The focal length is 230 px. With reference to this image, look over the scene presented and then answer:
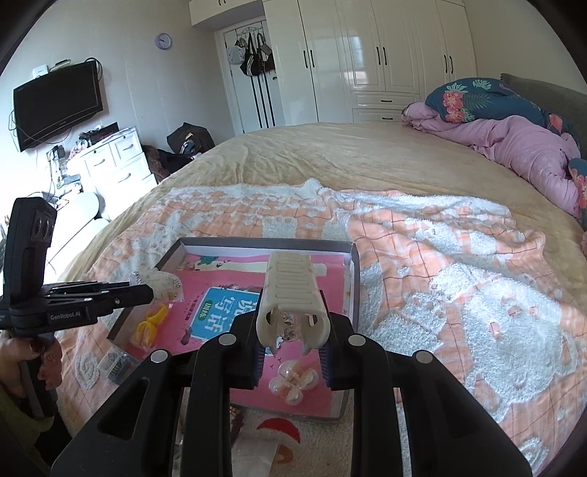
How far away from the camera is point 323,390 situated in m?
0.185

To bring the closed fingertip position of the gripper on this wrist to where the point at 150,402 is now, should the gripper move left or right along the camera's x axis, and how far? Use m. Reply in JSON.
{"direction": "left", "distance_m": 0.042}

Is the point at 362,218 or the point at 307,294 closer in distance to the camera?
the point at 307,294

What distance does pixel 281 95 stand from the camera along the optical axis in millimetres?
2200

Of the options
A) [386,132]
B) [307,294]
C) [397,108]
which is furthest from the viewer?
[397,108]

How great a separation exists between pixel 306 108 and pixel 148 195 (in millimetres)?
2133

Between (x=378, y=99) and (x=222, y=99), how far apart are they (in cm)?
215.2

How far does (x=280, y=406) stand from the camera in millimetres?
175

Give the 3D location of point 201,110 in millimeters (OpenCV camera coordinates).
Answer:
(-1135, -1654, 2328)

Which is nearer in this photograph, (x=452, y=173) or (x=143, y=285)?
(x=143, y=285)

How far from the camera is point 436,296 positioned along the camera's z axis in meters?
0.241

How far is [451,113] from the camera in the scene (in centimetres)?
78.2

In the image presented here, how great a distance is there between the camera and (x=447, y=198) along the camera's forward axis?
40.3cm

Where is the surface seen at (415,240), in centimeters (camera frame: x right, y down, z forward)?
(18.3, -0.2, 29.6)

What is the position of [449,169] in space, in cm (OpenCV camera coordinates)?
(52.4, -23.8, 58.5)

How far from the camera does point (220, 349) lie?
0.239 feet

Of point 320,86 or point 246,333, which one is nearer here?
point 246,333

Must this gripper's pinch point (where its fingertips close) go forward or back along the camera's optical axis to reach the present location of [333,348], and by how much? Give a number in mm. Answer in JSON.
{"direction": "back", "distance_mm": 54}

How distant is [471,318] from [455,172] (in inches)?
22.56

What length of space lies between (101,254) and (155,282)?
44.9 cm

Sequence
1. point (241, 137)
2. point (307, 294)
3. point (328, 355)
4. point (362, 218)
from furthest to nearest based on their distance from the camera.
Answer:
point (241, 137)
point (362, 218)
point (307, 294)
point (328, 355)

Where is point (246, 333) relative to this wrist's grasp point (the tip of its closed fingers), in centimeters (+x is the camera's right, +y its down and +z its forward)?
(-1.9, 0.1, -4.5)

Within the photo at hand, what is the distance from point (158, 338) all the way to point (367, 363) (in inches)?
11.41

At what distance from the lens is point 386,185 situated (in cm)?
51.2

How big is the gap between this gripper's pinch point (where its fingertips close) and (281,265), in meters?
0.024

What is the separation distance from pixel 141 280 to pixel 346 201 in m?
0.374

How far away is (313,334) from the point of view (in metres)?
0.086
